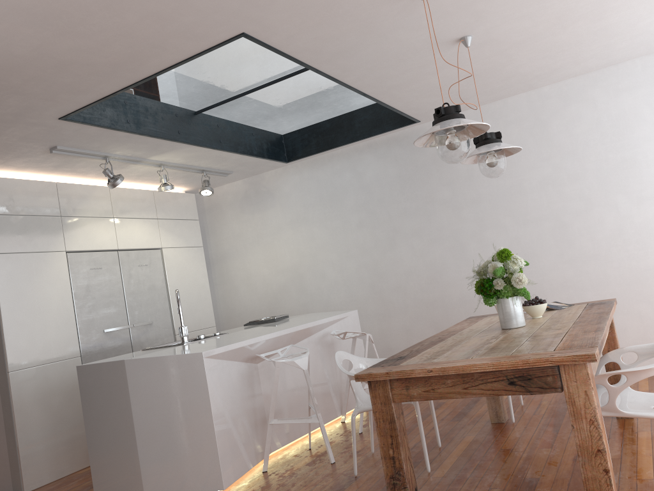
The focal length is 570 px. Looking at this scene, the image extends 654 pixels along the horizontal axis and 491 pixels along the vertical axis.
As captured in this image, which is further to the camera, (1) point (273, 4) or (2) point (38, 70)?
(2) point (38, 70)

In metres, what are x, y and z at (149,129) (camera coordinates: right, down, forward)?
(-1.36, -0.89, 4.35)

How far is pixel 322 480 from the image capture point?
11.1ft

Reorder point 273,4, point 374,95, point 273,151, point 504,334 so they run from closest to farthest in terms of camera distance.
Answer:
point 273,4
point 504,334
point 374,95
point 273,151

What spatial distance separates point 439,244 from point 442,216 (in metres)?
0.27

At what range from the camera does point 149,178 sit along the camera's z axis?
223 inches

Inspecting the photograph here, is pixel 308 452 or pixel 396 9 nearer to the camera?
pixel 396 9

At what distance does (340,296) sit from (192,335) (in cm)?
164

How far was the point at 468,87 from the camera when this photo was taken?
455cm

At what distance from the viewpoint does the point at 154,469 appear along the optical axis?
11.3 ft

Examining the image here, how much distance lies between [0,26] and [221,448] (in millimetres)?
2499

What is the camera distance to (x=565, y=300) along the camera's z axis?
15.9 feet

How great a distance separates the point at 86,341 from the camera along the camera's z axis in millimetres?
4938

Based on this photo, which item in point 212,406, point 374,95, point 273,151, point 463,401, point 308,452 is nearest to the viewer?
point 212,406

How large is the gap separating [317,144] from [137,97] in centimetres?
205

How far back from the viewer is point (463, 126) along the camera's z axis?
2.69m

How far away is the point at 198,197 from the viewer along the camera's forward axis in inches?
268

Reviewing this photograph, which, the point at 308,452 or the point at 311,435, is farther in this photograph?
the point at 311,435

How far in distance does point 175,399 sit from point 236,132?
9.05 ft

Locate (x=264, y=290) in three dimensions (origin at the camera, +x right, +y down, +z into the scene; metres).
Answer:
(-0.71, 0.51, 6.37)

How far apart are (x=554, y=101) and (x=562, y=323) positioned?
2.65 meters

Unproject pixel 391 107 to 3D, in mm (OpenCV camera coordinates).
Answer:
(534, -1146, 4716)

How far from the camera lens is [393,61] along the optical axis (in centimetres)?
371
